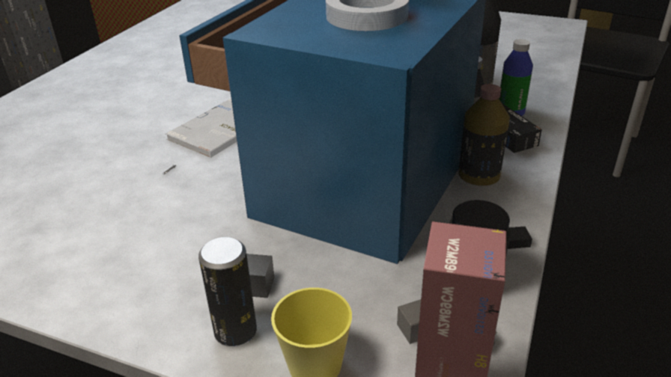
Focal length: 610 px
Input: Which one is farther, camera-wise: the bottle seen at [484, 138] or the block seen at [260, 274]? Return JSON.
Output: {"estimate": "bottle"}
Input: Which one is farther, camera-wise: the spot at [512, 84] or the spot at [400, 339]? Return JSON.
Output: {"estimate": "spot at [512, 84]"}
Input: Which one is farther, camera-wise: the spot at [162, 144] or the spot at [277, 308]? Return JSON.
Output: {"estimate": "spot at [162, 144]"}
